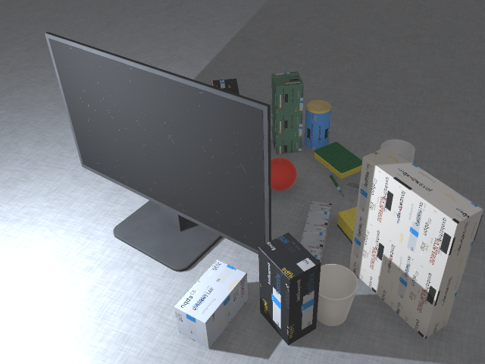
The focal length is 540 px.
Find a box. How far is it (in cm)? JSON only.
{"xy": [287, 112], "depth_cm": 135.5}
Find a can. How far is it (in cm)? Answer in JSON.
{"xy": [317, 124], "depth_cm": 138.3}
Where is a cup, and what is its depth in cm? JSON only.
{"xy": [336, 287], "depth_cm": 101.7}
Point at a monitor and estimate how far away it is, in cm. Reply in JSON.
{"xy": [170, 152], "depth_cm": 104.0}
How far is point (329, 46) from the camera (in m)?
1.950
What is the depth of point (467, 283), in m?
1.060
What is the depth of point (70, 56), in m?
1.075
